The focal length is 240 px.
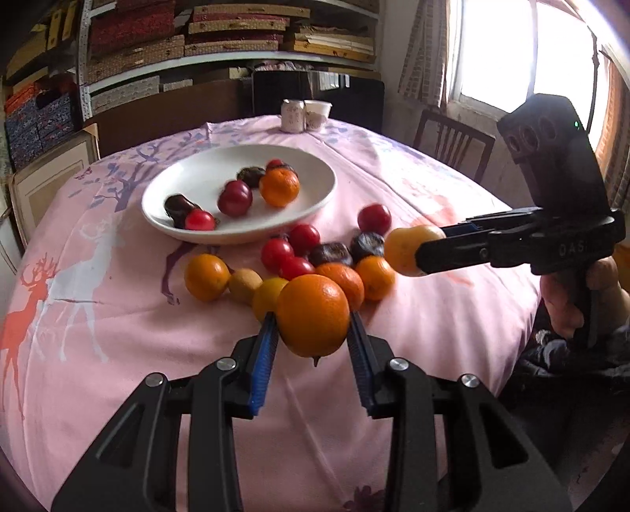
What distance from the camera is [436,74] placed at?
3.279 ft

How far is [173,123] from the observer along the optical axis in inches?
37.42

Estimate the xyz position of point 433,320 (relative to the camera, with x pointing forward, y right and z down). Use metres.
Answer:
(0.182, 0.103, 0.051)

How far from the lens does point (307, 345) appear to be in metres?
0.102

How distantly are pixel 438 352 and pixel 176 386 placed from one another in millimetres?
171

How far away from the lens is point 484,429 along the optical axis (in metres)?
0.042

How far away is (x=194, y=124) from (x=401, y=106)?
1.364m

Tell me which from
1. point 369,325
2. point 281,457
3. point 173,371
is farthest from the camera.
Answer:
point 369,325

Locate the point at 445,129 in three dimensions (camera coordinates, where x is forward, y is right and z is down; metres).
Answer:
(0.818, 0.576, -0.561)

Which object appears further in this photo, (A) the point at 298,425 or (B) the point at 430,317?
(B) the point at 430,317

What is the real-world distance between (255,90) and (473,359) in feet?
4.477

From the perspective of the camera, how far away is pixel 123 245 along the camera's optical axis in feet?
0.738

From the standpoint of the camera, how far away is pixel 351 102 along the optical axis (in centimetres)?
133.4

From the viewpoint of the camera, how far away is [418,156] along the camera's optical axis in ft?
1.648

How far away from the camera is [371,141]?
537 millimetres

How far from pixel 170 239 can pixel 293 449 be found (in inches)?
9.42

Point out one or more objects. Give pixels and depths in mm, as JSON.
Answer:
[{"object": "counter", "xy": [433, 315], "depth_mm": 185}]

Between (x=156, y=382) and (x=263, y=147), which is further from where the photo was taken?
(x=263, y=147)
